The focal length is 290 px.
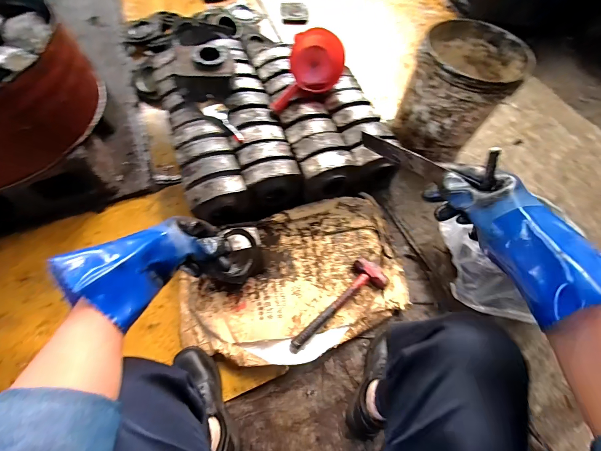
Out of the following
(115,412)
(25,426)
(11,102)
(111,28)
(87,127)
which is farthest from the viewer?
(111,28)

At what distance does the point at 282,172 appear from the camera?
780mm

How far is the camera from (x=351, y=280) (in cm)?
82.1

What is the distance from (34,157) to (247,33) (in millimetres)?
807

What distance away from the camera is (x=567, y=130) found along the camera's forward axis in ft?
3.515

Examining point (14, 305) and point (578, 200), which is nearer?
point (14, 305)

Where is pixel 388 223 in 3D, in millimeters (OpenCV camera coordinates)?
(278, -5, 904)

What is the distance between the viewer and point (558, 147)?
1.018 metres

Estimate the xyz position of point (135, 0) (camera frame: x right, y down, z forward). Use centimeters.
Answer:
(-74.4, -101.7, 131.2)

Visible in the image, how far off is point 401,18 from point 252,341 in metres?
1.625

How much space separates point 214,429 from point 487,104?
1.026m

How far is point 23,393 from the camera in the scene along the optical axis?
0.773 ft

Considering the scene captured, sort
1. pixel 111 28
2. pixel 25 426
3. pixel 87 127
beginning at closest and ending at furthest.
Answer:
pixel 25 426
pixel 87 127
pixel 111 28

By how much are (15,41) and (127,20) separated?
30.70 inches

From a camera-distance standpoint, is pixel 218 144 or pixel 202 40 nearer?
pixel 218 144

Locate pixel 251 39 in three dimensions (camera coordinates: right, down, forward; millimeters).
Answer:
(-187, -717, 1113)

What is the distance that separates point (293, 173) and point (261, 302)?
359 mm

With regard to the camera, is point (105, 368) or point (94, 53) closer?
point (105, 368)

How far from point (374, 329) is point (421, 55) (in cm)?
74.9

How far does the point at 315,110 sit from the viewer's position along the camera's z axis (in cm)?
89.0

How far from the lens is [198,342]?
0.740 metres

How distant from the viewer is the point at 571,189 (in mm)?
955

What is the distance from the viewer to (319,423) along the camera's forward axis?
67.2 cm
